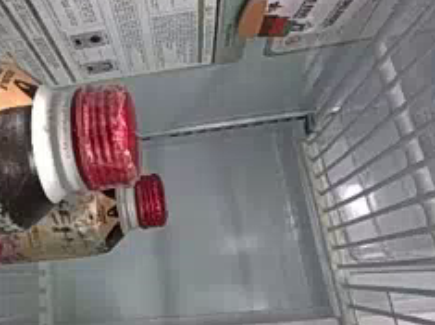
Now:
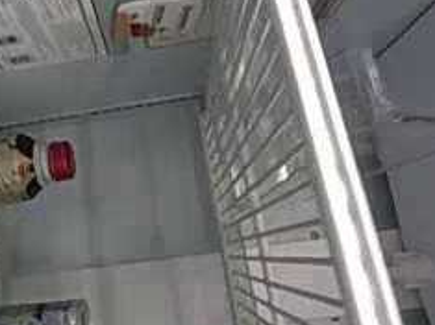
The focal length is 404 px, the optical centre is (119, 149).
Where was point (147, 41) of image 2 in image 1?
[270, 44]
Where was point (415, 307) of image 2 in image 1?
out of view
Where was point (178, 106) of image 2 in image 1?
[279, 128]
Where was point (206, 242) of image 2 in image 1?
[311, 304]
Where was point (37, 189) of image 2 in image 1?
[119, 238]
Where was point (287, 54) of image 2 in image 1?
out of view
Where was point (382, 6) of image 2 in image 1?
out of view
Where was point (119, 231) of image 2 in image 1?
[200, 284]
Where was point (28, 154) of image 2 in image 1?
[110, 193]
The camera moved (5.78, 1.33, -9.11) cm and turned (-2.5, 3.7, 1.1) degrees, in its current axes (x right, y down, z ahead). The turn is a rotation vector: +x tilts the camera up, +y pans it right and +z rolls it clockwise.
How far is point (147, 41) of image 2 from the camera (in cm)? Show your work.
Match in image 1: (270, 44)
Lens distortion: small
Corrected for the turn = (270, 44) rotated by (2.5, -3.7, -1.1) degrees = (240, 25)
Shift in x = 240 − 147 = 93 px
Pixels from centre = 240 − 119 = 121 px
Depth = (focal length × move right − pixels from centre × move ahead) / shift = (404 × 5.78 − 121 × (-9.11)) / 93 = (2335.12 − (-1102.31)) / 93 = 3437.43 / 93 = 37.0 cm
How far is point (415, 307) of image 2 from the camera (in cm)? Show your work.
Match in image 1: out of view, so can't triangulate
Depth ≈ 42.6 cm
